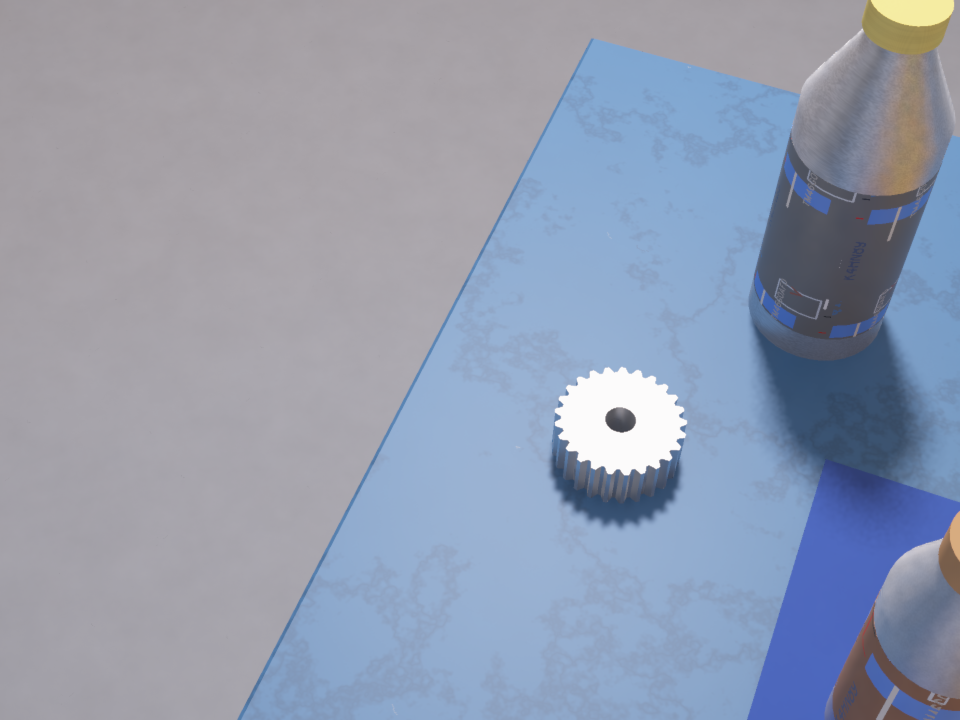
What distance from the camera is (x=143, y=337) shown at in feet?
5.854

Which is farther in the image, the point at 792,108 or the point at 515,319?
the point at 792,108

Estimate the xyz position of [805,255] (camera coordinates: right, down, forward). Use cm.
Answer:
(13.3, -4.3, 61.4)

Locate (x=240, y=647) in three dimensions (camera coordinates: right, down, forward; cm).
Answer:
(-24.6, 29.6, 154.1)

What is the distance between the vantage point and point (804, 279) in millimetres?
624

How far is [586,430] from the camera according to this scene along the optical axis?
1.992 ft

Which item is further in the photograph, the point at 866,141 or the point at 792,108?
the point at 792,108

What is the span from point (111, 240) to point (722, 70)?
2.847 feet

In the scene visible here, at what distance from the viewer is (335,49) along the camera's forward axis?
2.104 meters

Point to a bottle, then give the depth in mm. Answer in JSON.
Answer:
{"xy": [855, 183], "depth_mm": 573}

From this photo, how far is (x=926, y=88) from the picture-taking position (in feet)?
1.812

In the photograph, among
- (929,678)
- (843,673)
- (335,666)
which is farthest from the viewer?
(335,666)

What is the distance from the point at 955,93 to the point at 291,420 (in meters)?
1.043

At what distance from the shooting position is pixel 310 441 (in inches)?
66.89

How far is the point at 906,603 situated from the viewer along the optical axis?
47.0 centimetres

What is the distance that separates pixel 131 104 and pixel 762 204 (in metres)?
1.470

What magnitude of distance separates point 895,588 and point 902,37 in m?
0.197

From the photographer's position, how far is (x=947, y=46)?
2.137 m
